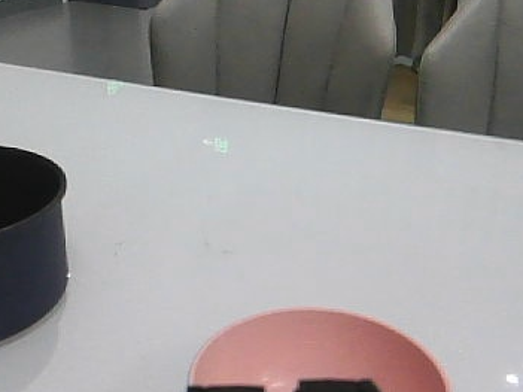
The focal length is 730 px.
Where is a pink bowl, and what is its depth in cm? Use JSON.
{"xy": [273, 351], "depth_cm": 42.9}
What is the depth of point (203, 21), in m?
1.430
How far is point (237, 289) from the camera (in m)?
0.560
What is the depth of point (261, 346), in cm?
42.6
